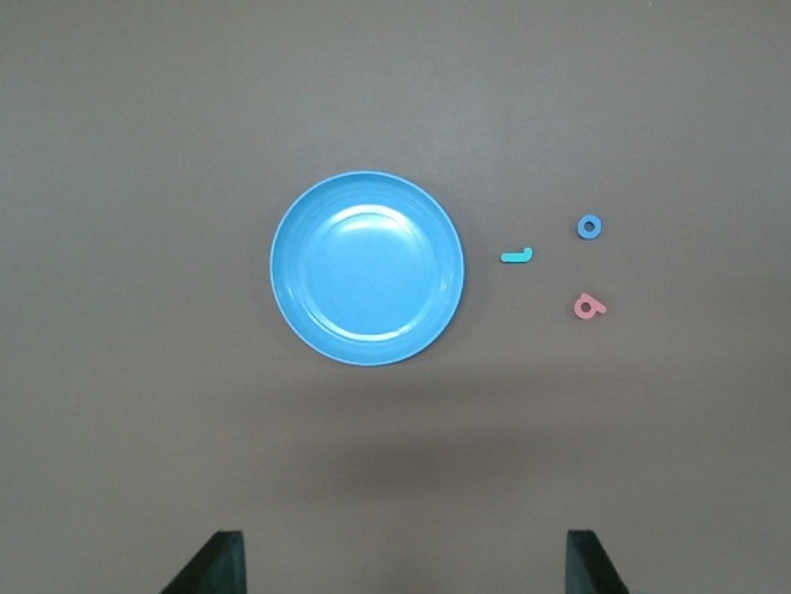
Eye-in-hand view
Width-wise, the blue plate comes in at 19.9 centimetres.
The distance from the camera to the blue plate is 57.5 centimetres.
